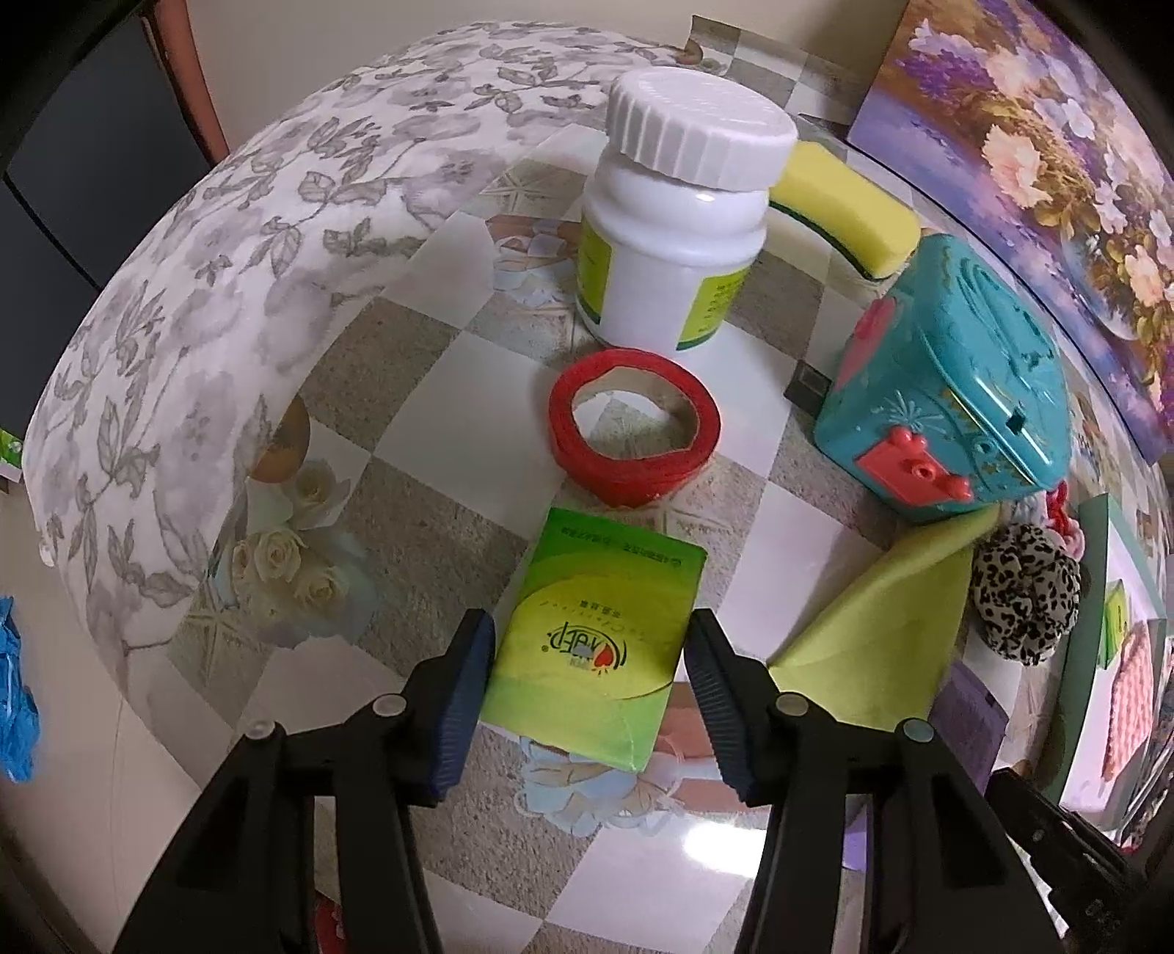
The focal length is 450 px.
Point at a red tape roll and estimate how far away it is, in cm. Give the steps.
Position in the image: (633, 481)
Edges: (561, 374), (696, 473)
Size in the image = √((696 - 561)² + (473 - 374)²) = 167 px
Real size ≈ 5.5 cm
Distance from the camera = focal length · real size / size in the image = 450 · 5.5 / 167 = 14.8 cm
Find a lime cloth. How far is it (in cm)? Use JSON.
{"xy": [874, 657], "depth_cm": 14.1}
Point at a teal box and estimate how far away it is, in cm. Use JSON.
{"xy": [947, 402], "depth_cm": 9.4}
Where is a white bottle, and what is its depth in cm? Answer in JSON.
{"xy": [674, 200], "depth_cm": 9.4}
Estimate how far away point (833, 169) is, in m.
0.183
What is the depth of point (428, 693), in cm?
8.1
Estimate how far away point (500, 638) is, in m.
0.137
